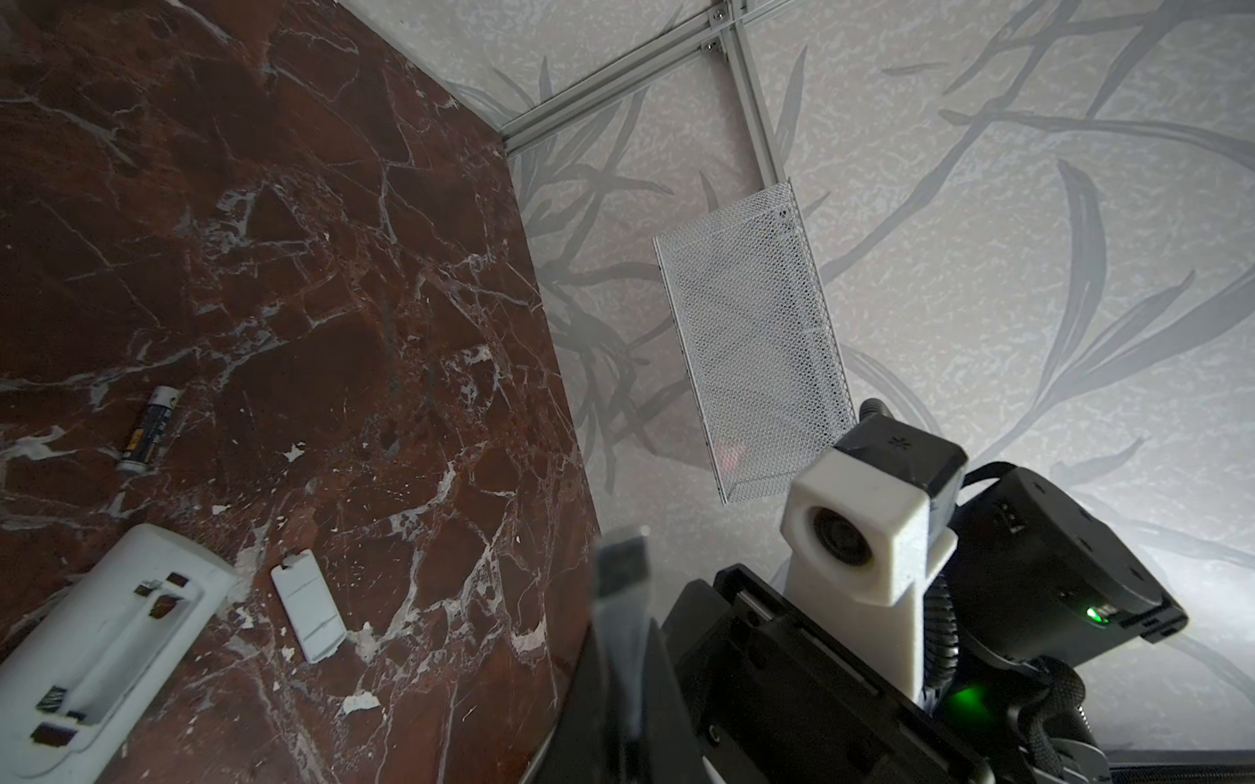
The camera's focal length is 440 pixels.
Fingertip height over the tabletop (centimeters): 25.5
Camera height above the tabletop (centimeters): 29.9
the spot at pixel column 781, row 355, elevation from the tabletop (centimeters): 31.1
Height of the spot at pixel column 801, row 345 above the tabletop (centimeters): 33.8
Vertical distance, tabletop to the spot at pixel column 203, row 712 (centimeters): 0.0
